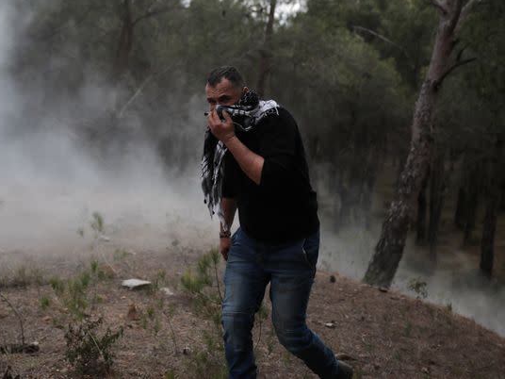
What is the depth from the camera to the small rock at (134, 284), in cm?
570.7
